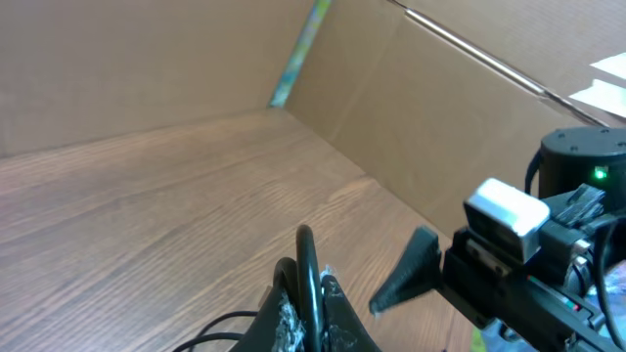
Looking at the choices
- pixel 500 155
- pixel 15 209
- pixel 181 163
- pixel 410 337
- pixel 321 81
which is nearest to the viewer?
pixel 15 209

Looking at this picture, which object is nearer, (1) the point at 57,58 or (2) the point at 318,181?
(1) the point at 57,58

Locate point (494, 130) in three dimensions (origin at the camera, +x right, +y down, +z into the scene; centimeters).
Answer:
(44.8, -11.4, 78.4)

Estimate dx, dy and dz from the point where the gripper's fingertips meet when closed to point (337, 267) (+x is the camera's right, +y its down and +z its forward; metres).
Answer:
(0.050, 0.151, 0.550)

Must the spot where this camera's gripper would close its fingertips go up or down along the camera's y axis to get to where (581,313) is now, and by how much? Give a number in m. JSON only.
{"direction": "down", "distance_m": 0.050}

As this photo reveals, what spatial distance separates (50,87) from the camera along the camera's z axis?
496 mm

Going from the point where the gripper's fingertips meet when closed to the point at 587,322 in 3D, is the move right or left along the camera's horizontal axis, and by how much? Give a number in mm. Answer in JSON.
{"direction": "right", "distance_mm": 164}

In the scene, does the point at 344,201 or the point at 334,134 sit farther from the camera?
the point at 334,134

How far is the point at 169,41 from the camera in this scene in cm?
61.0

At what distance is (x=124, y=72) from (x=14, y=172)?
236 millimetres

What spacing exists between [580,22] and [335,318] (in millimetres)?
869

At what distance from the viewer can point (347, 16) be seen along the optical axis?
2.919ft

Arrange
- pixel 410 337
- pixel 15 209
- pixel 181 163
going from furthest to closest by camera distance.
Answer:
pixel 181 163 → pixel 410 337 → pixel 15 209

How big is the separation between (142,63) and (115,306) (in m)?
0.429

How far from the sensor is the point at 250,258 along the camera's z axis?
568 millimetres

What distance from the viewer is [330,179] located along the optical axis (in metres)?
0.885

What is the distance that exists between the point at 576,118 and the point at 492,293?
0.669 meters

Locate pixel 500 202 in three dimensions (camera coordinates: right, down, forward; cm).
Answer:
(11.5, 1.6, 19.4)

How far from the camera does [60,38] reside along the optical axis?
0.464 meters

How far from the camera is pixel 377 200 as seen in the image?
907 mm

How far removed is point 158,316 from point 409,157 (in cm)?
73.0

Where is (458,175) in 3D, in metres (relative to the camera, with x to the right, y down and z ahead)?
(0.392, -0.002, 0.861)

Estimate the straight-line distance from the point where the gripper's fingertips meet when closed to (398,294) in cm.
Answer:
17.8

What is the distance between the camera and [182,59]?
661 mm

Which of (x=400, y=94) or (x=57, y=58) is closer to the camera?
(x=57, y=58)

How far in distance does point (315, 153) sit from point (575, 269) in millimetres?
769

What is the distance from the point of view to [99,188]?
1.766ft
